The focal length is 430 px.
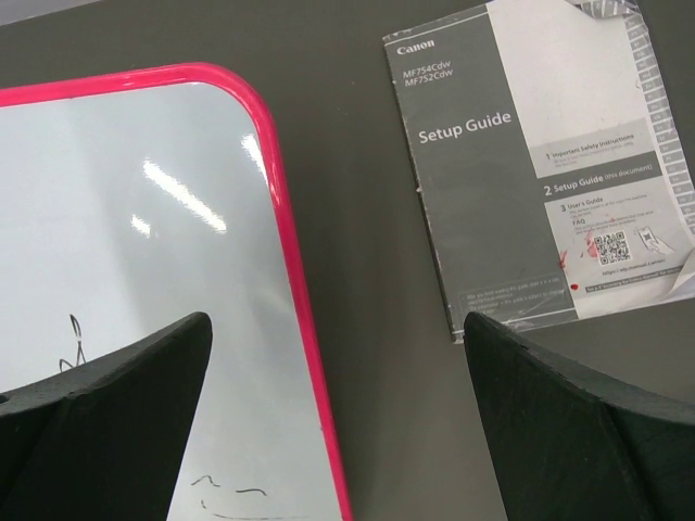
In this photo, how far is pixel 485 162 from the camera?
323mm

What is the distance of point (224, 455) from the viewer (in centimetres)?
23.6

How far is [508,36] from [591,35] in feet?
0.196

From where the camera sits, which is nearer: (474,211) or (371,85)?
(474,211)

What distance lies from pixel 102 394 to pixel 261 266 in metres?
0.095

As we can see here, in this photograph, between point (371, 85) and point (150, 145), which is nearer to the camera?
point (150, 145)

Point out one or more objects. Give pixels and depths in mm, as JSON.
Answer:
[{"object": "Canon setup guide", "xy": [543, 163], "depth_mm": 315}]

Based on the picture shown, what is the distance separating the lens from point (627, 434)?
0.065 meters

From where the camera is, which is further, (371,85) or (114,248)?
(371,85)

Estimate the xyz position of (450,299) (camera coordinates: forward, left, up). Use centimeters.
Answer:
(31.3, -7.6, -2.6)

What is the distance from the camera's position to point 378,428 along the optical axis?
1.021 ft

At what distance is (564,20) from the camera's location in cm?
32.5

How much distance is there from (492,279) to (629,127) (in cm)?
14.9

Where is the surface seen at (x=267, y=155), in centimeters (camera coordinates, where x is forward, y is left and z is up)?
(15.0, 2.8, 3.8)

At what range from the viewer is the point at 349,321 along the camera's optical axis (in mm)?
327

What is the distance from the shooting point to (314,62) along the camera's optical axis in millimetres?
369

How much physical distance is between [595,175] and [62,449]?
0.343 meters

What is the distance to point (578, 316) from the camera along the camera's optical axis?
297 millimetres
